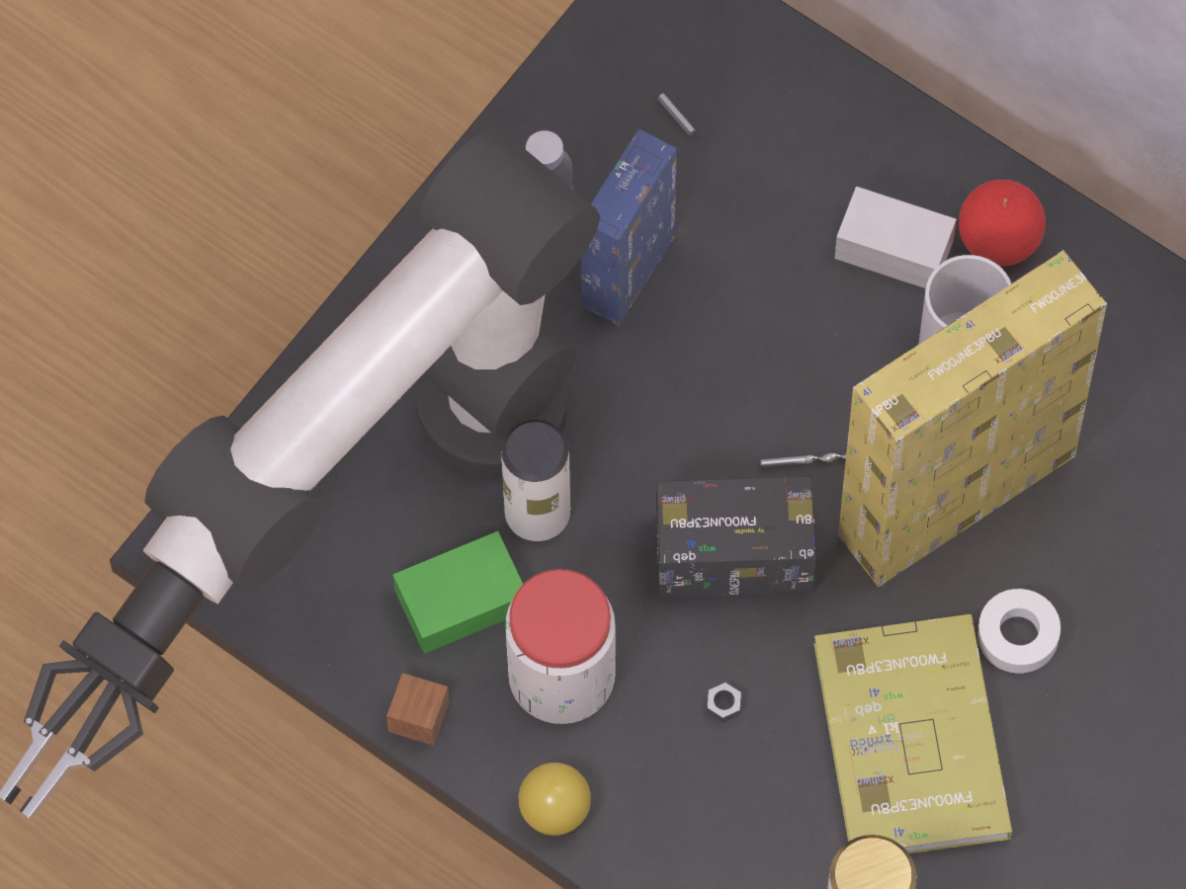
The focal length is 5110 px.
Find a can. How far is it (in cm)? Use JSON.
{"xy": [536, 480], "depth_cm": 400.1}
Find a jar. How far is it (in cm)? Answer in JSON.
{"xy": [560, 646], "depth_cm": 394.1}
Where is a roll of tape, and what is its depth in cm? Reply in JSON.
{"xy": [1029, 610], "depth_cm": 407.6}
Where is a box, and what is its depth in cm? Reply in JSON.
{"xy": [630, 226], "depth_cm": 405.7}
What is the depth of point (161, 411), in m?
4.941
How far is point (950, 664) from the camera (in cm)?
405.8
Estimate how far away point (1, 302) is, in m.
4.987
